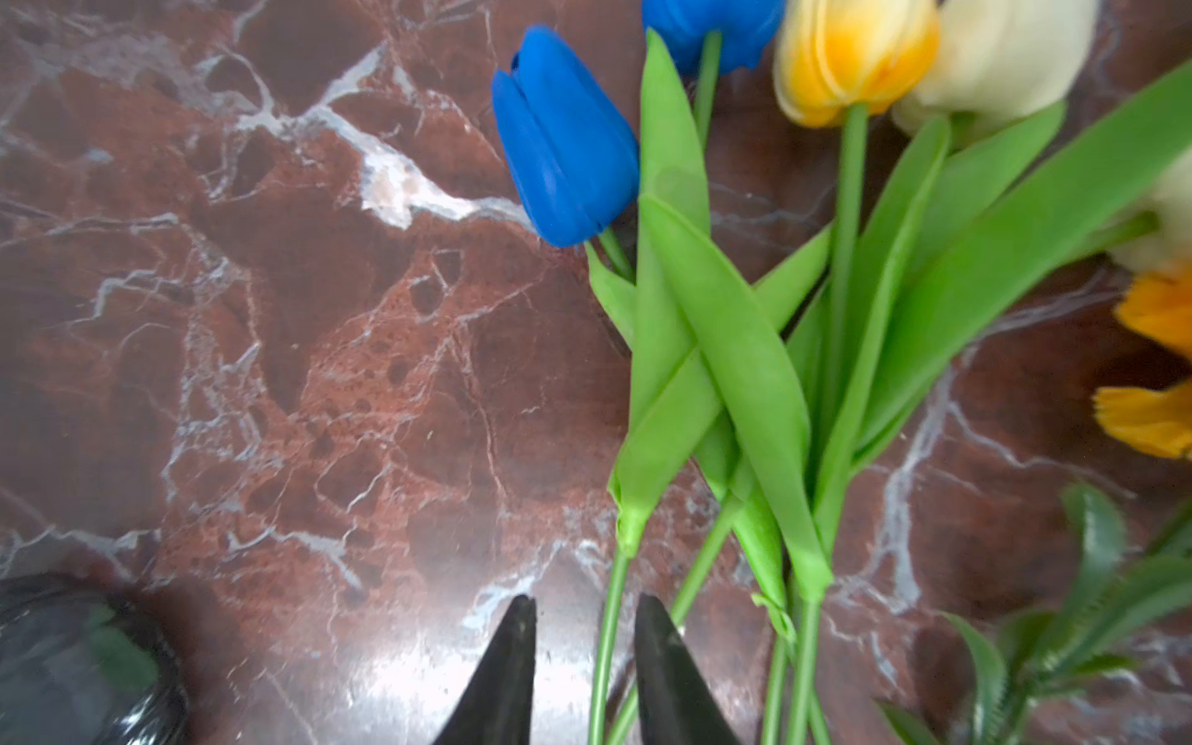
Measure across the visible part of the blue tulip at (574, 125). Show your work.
Physical size ≈ 2.9 cm
Endpoints: (506, 158), (614, 106)
Size in pixels = √((614 − 506)² + (158 − 106)²) = 120 px
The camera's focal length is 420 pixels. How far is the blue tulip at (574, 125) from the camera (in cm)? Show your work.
Distance = focal length × physical size / size in pixels = 420 × 2.9 / 120 = 10.2 cm
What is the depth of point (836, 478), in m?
0.101
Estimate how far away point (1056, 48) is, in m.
0.091
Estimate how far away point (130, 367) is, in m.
0.151
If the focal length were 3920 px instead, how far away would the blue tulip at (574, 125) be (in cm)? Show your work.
Distance = focal length × physical size / size in pixels = 3920 × 2.9 / 120 = 94.7 cm
